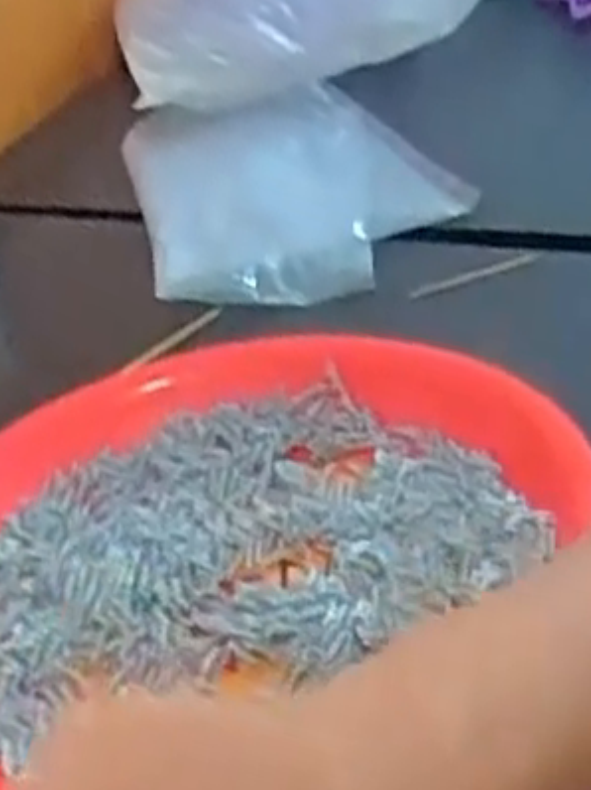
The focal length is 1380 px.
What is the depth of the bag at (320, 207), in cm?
67.4
